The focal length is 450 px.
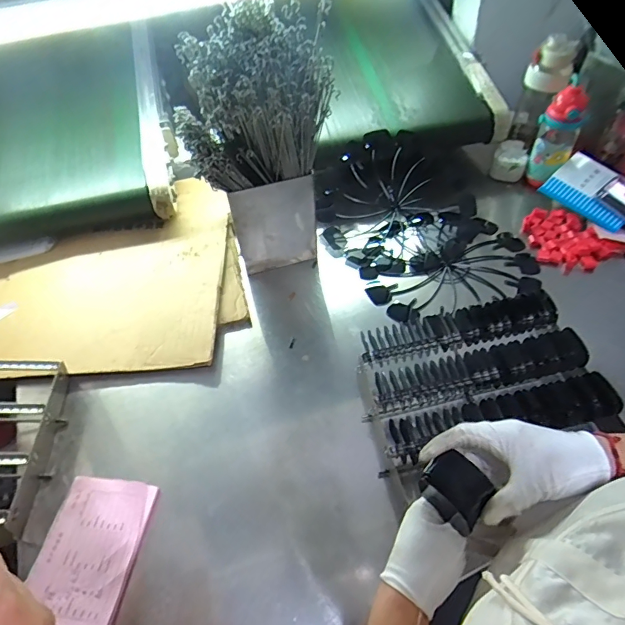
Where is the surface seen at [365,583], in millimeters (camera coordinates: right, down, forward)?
(65, 332, 548)

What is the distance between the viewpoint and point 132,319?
79.5 cm

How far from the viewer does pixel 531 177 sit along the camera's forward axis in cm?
100.7

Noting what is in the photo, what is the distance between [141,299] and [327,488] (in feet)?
1.556

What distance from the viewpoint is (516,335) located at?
67.3cm

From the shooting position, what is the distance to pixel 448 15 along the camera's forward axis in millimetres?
1042

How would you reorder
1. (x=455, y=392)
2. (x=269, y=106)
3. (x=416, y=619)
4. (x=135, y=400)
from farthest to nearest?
(x=135, y=400), (x=455, y=392), (x=269, y=106), (x=416, y=619)

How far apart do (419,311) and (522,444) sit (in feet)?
1.359

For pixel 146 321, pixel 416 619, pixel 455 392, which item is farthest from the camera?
pixel 146 321

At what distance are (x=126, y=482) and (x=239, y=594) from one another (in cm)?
21.4

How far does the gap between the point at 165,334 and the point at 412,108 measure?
0.691 metres

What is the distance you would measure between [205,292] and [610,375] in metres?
0.902

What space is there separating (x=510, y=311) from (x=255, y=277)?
1.513 feet

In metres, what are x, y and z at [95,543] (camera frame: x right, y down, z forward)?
(-0.279, 0.298, 0.575)

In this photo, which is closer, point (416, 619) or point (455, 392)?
point (416, 619)

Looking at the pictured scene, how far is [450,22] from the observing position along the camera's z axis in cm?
105.2

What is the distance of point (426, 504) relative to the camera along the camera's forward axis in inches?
16.76

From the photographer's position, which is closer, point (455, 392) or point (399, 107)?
point (455, 392)

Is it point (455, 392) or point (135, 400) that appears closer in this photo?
point (455, 392)

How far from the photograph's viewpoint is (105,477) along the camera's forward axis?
2.094 ft

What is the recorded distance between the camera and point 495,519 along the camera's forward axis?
15.35 inches

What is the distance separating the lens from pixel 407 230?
931 millimetres

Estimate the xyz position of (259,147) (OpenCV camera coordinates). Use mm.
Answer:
(-75, -234, 635)
